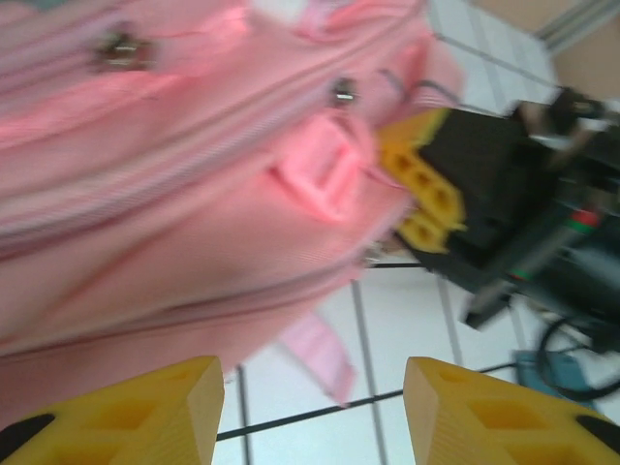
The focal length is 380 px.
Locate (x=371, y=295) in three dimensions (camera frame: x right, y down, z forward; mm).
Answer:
(51, 49, 307)

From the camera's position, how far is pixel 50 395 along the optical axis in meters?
0.14

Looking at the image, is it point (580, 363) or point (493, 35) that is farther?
point (493, 35)

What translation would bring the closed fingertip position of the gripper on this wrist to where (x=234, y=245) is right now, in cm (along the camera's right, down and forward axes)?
(-2.9, -3.0, 5.2)

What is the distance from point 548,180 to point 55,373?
0.20m

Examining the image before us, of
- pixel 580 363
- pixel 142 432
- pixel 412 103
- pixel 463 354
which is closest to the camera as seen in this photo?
pixel 142 432

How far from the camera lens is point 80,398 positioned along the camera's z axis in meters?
0.07

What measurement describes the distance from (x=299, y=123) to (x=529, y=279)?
0.12 metres

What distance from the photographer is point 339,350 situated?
0.28 m

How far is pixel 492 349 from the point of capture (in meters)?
0.36

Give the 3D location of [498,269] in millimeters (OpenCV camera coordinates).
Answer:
(80, 15, 161)

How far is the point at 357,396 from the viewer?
0.893ft

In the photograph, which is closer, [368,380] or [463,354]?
[368,380]

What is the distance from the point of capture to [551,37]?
688mm

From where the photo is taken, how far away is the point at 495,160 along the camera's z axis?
6.30 inches

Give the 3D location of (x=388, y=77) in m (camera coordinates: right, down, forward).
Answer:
(0.042, -0.082, 0.199)

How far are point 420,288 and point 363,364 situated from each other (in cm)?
9.3

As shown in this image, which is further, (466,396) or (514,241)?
(514,241)

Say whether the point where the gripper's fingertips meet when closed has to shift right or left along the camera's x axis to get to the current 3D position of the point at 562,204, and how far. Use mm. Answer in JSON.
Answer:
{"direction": "right", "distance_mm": 84}

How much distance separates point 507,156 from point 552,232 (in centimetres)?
4.3

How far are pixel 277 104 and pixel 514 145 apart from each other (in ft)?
0.36

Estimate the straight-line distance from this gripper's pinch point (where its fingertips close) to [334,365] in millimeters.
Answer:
187

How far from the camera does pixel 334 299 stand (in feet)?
0.95

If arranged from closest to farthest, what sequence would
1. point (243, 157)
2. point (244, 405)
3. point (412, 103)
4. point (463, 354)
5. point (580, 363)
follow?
point (243, 157), point (412, 103), point (244, 405), point (463, 354), point (580, 363)

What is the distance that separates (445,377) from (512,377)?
1.122ft

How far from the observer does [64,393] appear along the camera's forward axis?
140 millimetres

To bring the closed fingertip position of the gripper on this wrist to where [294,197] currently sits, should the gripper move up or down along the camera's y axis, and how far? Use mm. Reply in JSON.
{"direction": "up", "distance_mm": 49}
